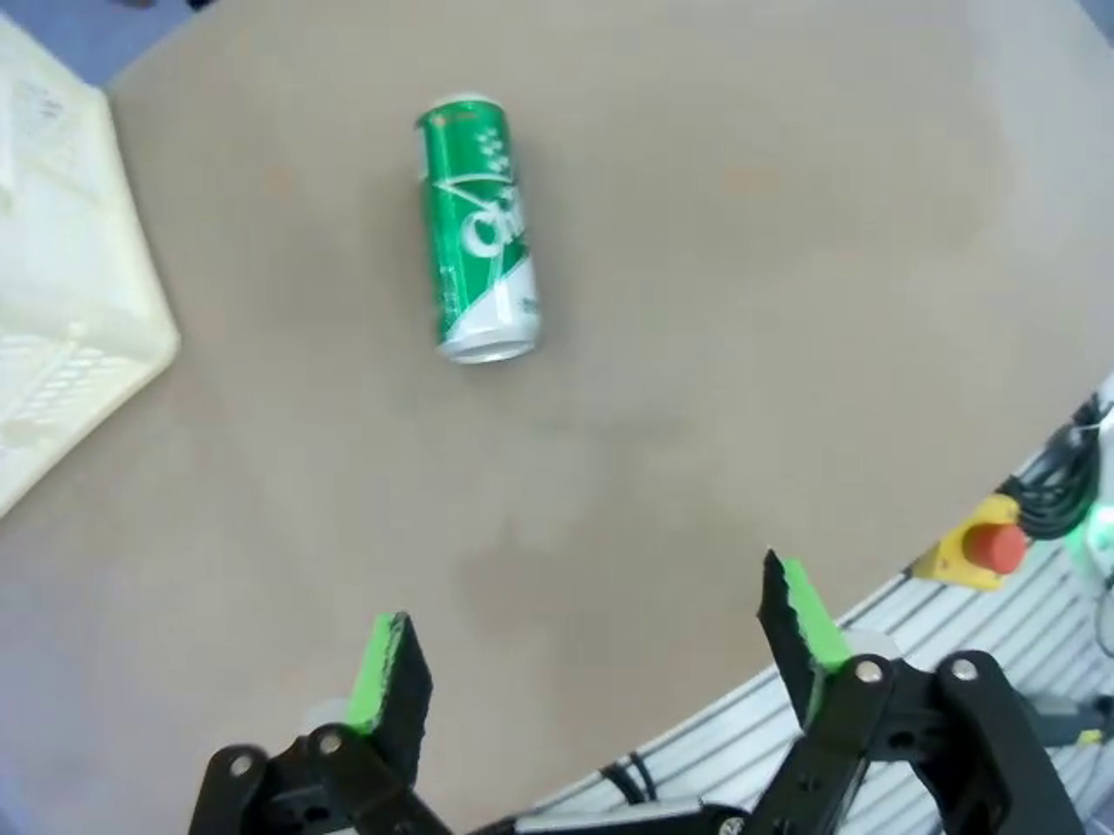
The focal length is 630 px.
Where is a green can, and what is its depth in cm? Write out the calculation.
Pixel: (477, 232)
Endpoints: (428, 234), (524, 224)
Size in pixels = sqrt((524 - 428)**2 + (234 - 224)**2) = 97 px
Actual size ~ 4.8 cm
Distance = focal length * actual size / size in pixels = 630 * 4.8 / 97 = 31.2 cm
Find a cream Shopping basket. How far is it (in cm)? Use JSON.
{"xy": [70, 333], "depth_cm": 24.0}
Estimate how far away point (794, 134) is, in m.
0.345
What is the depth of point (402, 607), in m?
0.332
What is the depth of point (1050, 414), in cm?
33.1
